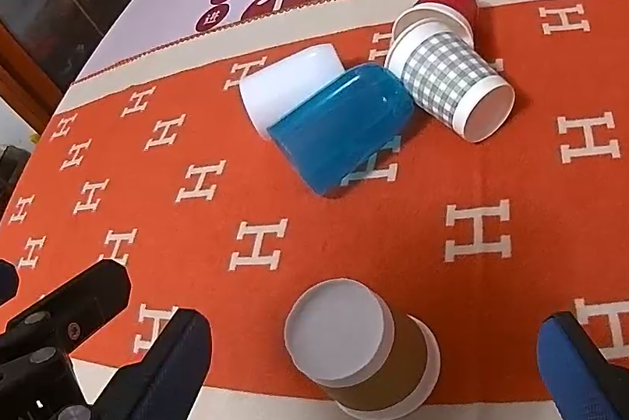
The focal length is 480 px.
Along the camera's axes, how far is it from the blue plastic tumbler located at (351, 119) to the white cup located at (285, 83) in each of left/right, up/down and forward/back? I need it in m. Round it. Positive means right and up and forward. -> [-0.06, 0.04, 0.04]
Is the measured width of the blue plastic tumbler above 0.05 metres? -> yes
